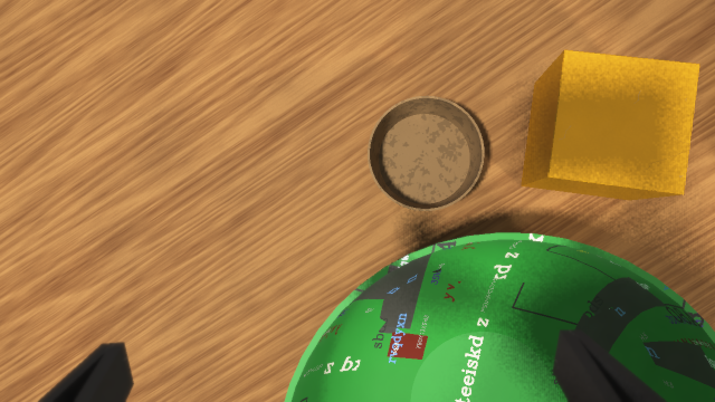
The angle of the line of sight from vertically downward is 6 degrees.
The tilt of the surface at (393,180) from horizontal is 1 degree.
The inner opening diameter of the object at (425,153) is 5.7 cm.
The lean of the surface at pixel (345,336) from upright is 29 degrees.
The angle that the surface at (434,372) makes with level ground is 0 degrees.
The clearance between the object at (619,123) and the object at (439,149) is 2.5 cm.
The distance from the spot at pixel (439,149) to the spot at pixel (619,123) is 9.3 cm.
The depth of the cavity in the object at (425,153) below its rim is 2.4 cm.
